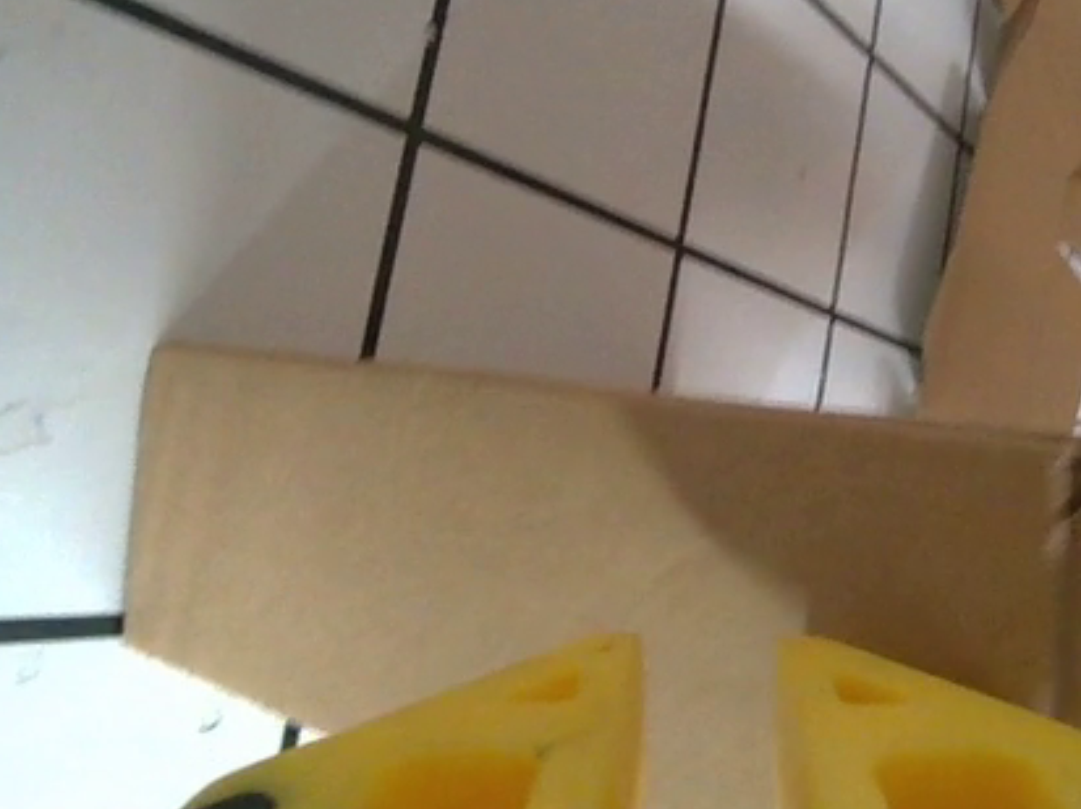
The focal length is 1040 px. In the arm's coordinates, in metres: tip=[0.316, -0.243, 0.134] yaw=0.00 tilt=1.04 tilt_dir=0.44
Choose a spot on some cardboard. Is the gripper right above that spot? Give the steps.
Cardboard: pixel (365, 535)
Spot straight below the gripper: (38, 487)
Offset right in the picture ≈ 0.013 m
Offset up in the picture ≈ 0.000 m
Picture right, in the arm's axes = (cos(yaw), sin(yaw)) = (cos(0.00), sin(0.00)) = (1.000, 0.000)
Picture up, in the arm's axes = (-sin(yaw), cos(yaw)) = (0.000, 1.000)
Move = offset right × picture right + offset up × picture up = 0.013 × (1.000, 0.000) + 0.000 × (0.000, 1.000) = (0.013, 0.000) m
New position = tip + move = (0.316, -0.243) + (0.013, 0.000) = (0.329, -0.243) m
Length of the move = √(0.013² + 0.000²) = 0.013 m
Lined up (within 0.02 m)? 0.013 < 0.02, so yes
